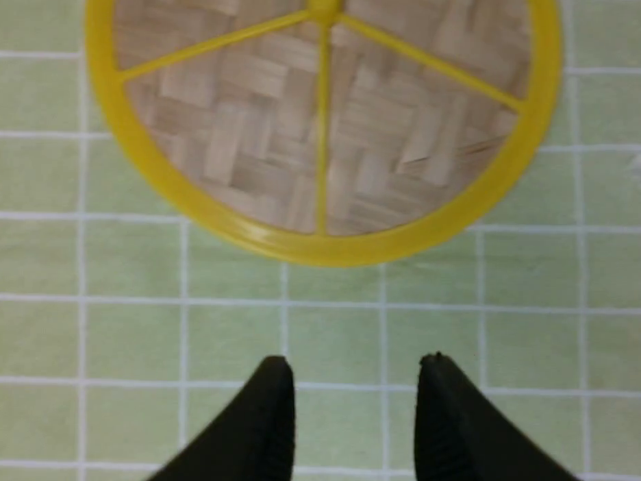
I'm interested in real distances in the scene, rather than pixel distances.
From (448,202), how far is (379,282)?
51 mm

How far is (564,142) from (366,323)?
0.13m

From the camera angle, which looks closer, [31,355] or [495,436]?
[495,436]

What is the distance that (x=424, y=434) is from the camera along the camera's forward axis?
0.11 metres

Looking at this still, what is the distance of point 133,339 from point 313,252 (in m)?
0.10

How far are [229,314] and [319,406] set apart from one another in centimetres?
6.1

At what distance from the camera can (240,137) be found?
27.7 centimetres

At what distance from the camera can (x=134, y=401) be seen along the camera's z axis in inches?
11.57

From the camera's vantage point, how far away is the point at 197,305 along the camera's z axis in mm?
296

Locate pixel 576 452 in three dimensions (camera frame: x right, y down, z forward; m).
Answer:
(0.121, 0.101, 0.289)

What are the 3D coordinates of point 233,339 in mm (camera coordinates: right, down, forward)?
(-41, 47, 295)

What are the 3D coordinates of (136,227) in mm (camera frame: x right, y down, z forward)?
(-87, -6, 299)

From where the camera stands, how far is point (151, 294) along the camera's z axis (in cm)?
29.7

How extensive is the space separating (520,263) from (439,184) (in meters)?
0.06

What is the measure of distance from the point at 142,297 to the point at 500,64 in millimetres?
199

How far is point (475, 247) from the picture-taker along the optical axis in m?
0.30

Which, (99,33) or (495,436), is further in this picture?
(99,33)

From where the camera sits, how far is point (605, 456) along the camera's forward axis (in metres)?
0.29

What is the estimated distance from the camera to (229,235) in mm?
282

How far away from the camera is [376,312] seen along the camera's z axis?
295 millimetres
